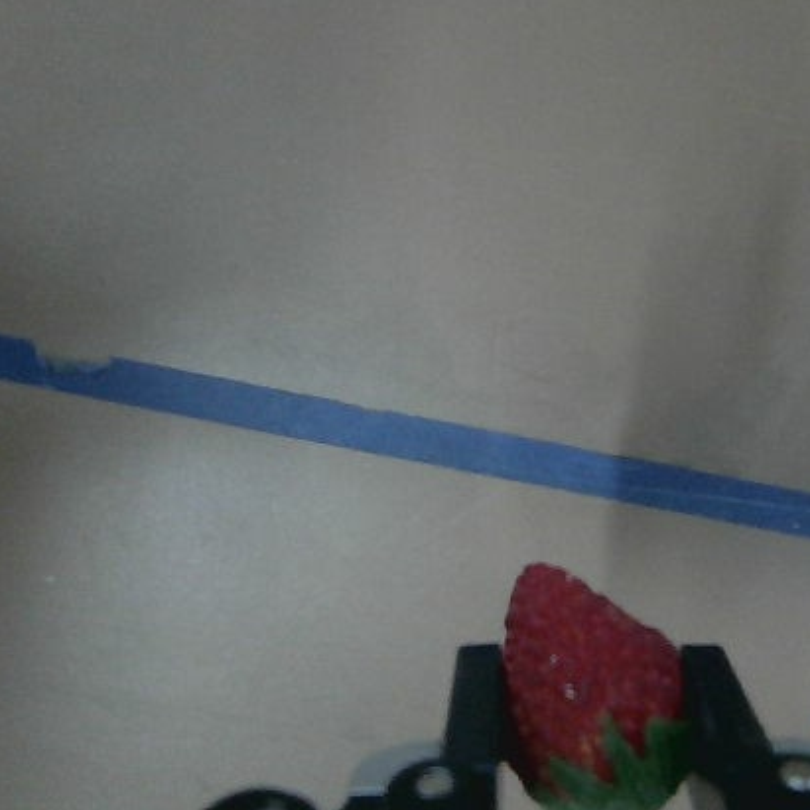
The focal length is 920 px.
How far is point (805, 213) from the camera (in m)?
0.18
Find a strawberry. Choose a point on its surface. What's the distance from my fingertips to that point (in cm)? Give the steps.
Where the fingertips would meet: at (590, 702), depth ~ 16.0 cm
Strawberry: at (600, 736), depth ~ 13.0 cm
Forward = object depth - fingertip depth = 13.0 - 16.0 = -3.0 cm
Right of the fingertips ~ -0.1 cm
Down from the fingertips ~ -0.6 cm
Straight-line distance = sqrt(forward**2 + right**2 + down**2) = sqrt((-3.0)**2 + (-0.1)**2 + (-0.6)**2) = 3.1 cm
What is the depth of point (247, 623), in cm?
20.6
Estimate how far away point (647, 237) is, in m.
0.19
